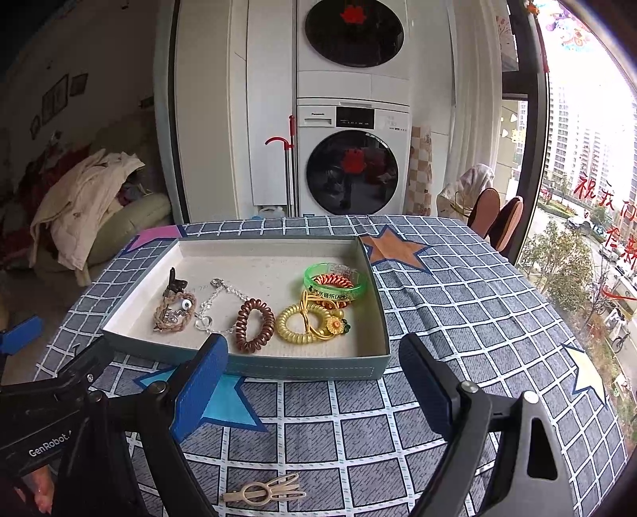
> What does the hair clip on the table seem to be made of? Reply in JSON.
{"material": "plastic"}
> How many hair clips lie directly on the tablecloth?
There is one hair clip on the tablecloth.
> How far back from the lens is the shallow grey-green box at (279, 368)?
18.4 centimeters
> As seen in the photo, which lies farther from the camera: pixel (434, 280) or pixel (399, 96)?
pixel (399, 96)
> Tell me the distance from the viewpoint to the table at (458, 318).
25.1 centimeters
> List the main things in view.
Tray, bracelets, hair ties, hair clip, table, star shapes, stacked laundry machines, chair, window
